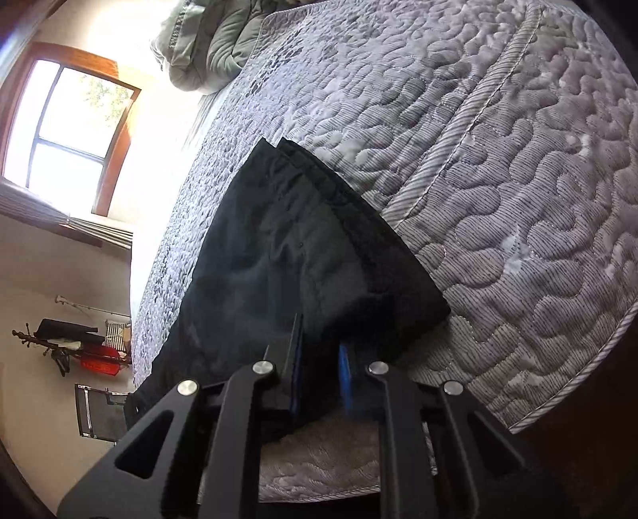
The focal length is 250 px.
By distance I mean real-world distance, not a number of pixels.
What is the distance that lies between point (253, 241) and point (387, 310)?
0.139 meters

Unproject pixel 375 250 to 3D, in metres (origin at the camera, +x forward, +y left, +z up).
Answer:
(0.135, -0.030, 0.006)

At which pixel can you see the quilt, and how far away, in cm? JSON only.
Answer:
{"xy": [499, 160], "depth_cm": 10.4}

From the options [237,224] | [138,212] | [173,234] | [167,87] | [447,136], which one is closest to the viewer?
[447,136]

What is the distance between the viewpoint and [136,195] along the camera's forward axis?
1.685 m

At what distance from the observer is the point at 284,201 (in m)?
0.186

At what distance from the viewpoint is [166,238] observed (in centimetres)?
65.6

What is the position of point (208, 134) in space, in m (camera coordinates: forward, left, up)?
(0.568, 0.314, 0.353)

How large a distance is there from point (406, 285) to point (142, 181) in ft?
7.632

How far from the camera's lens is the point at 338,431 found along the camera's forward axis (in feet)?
0.460

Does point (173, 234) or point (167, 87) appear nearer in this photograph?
point (173, 234)

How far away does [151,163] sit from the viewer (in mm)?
1596

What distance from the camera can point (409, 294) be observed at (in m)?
0.117

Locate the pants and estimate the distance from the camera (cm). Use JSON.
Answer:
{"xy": [287, 248], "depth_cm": 17.5}

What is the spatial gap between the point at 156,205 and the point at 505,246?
1351 millimetres

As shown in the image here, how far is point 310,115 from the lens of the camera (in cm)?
22.3

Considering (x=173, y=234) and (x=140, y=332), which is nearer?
(x=173, y=234)

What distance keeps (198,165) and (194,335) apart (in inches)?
18.30

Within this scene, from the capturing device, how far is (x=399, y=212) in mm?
147

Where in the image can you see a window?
(68,132)
